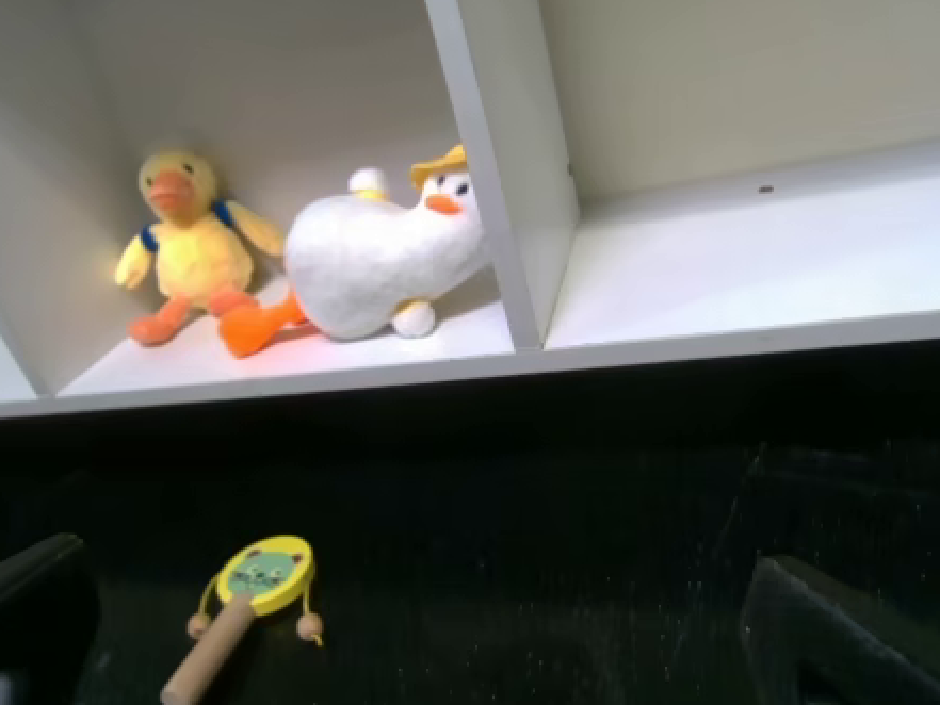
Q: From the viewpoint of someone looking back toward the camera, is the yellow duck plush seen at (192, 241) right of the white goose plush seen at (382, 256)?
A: Yes
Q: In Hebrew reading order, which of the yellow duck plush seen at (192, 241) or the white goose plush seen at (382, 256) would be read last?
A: The yellow duck plush
